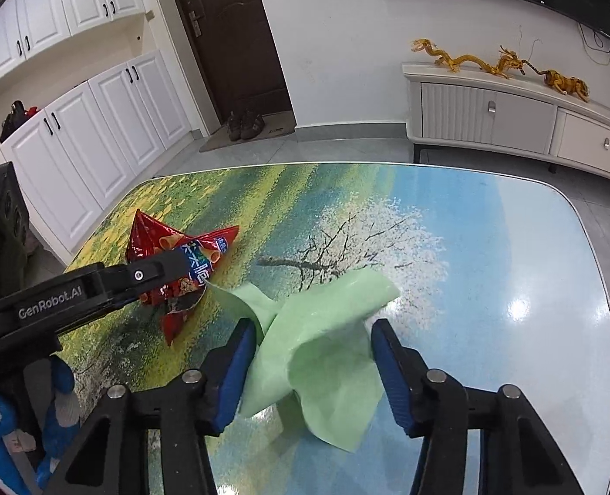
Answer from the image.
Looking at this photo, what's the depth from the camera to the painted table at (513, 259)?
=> 13.3 cm.
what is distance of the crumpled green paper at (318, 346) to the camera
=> 9.9 cm.
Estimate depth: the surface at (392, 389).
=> 7.6 cm.
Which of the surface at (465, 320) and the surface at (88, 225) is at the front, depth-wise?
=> The surface at (465, 320).
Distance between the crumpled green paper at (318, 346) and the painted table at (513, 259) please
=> 13.6 cm.
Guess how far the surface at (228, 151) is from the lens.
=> 162.0 cm.
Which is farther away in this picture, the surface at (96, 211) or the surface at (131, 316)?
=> The surface at (96, 211).
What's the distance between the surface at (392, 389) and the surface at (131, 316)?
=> 20.0 cm.
